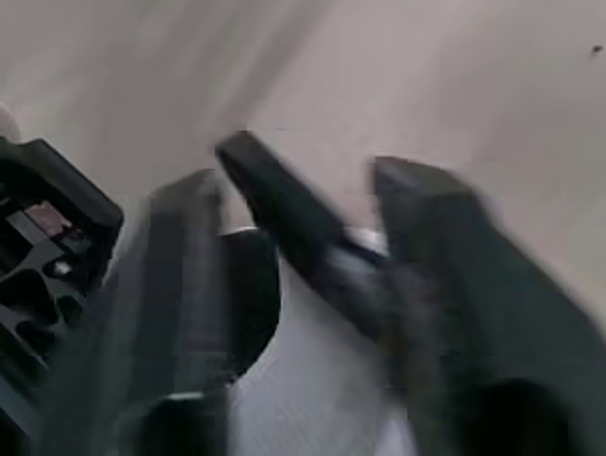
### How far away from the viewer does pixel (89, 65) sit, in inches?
9.4 in

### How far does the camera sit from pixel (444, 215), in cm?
8.5 cm

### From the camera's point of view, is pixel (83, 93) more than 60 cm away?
no

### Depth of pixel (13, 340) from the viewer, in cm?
13.6 cm

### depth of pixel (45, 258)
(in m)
0.150 m

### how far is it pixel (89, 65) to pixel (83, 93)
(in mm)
10 mm

